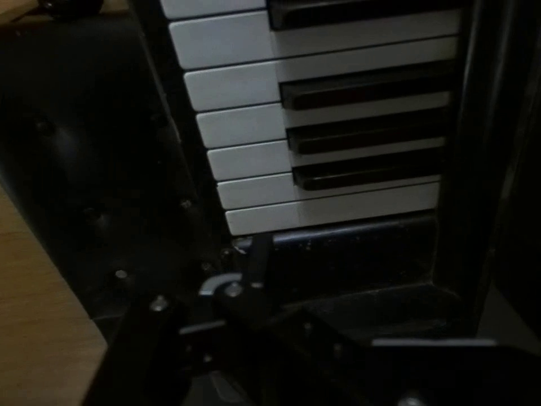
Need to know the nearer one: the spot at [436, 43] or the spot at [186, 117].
The spot at [436, 43].
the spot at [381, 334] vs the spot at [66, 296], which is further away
The spot at [66, 296].
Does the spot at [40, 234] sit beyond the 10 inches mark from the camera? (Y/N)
Y.
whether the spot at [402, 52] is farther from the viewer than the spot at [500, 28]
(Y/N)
Y.
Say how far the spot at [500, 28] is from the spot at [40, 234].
Roughly 26.2 inches.
